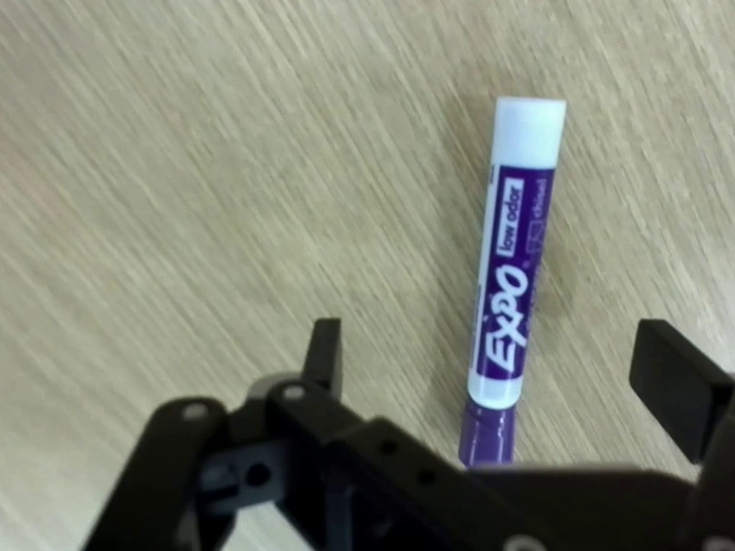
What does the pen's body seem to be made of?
It looks like it's made of plastic.

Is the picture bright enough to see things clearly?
Yes, the scene is well lit, though the image is a little soft.

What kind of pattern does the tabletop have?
It has fine, light streaks running diagonally, like wood grain.

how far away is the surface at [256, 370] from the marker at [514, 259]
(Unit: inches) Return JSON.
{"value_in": 3.8}

